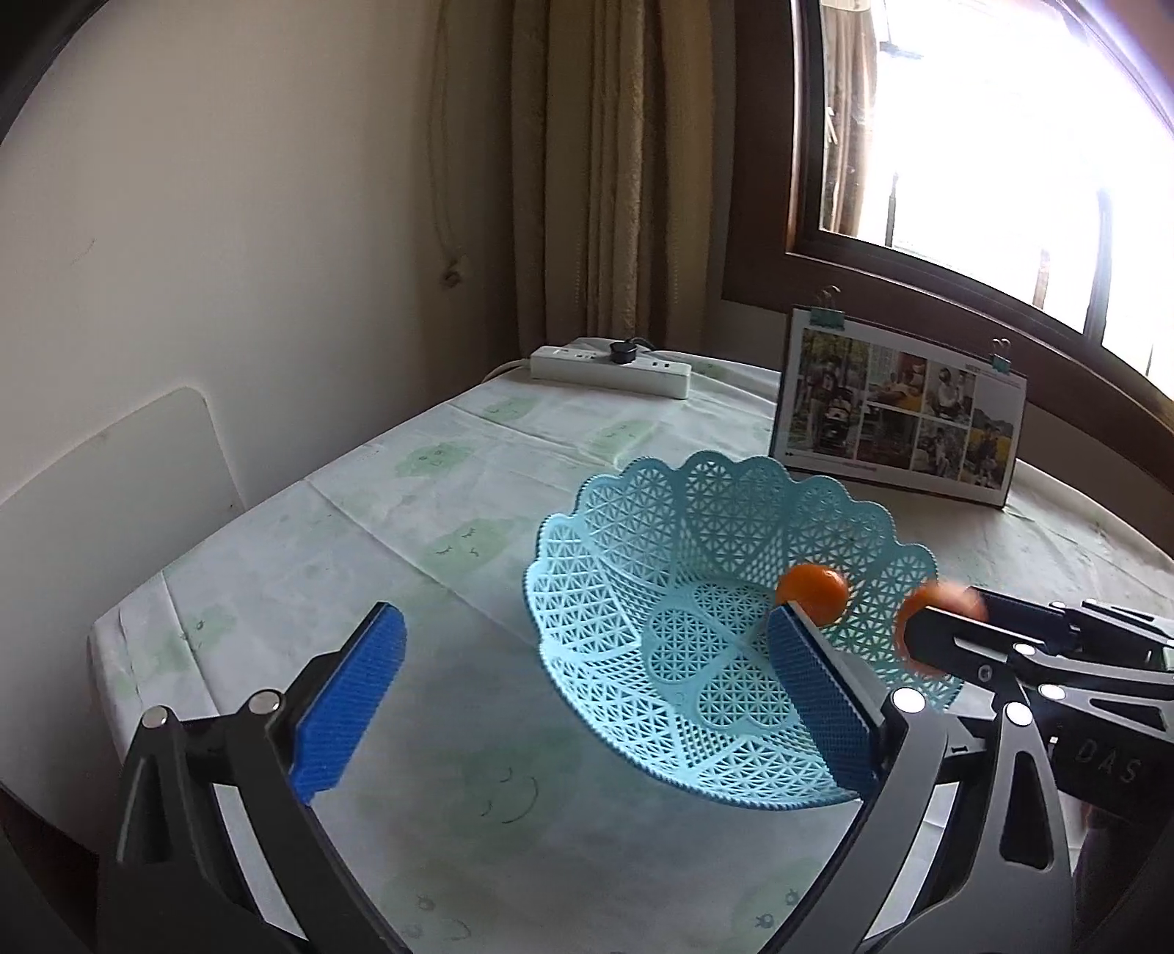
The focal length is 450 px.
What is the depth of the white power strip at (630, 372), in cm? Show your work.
Real span ≈ 19.0 cm
Edge pixels: (529, 359), (689, 381)
Span in the image = √((689 - 529)² + (381 - 359)²) = 162 px
Depth = focal length · real span / span in the image = 450 · 19.0 / 162 = 52.8 cm
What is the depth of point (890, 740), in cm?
5.7
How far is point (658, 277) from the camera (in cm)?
73.8
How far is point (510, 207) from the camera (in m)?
0.754
